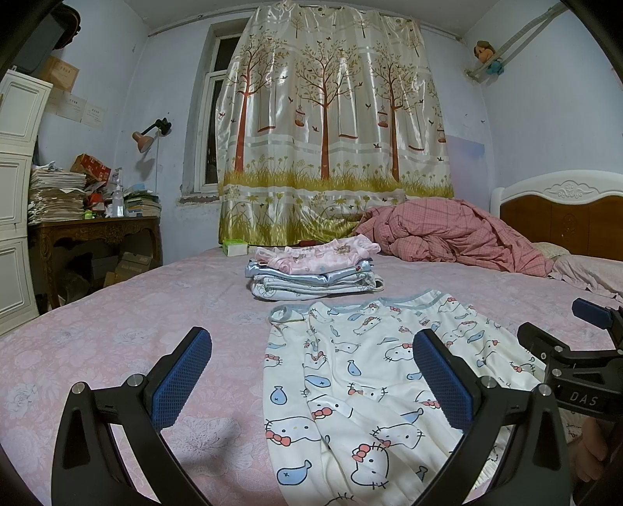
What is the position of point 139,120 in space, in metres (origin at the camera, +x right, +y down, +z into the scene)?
(-1.267, -1.040, 1.206)

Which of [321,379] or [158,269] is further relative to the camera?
[158,269]

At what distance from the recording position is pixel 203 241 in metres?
1.366

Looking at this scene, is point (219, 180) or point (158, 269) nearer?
point (158, 269)

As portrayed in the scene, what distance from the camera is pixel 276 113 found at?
1.133m

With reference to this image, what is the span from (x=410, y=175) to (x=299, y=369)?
4.543 ft

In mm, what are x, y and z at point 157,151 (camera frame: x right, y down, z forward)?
(-1043, -743, 1266)

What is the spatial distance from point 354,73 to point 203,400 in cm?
167.7

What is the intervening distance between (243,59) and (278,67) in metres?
0.307

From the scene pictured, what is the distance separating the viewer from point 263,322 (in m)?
0.389

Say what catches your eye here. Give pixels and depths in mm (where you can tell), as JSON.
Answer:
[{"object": "headboard", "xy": [565, 210]}, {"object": "cluttered desk", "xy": [90, 234]}, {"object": "curtain", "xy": [331, 136], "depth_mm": 1278}, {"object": "crumpled pink quilt", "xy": [448, 238], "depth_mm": 966}]

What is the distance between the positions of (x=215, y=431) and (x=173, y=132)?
67.44 inches

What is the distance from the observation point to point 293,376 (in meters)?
0.235

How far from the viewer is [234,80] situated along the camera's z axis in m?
1.177

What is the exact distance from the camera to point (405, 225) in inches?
40.15

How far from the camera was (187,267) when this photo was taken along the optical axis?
779mm

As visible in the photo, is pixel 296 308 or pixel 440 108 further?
pixel 440 108

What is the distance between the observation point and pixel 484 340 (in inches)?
10.50
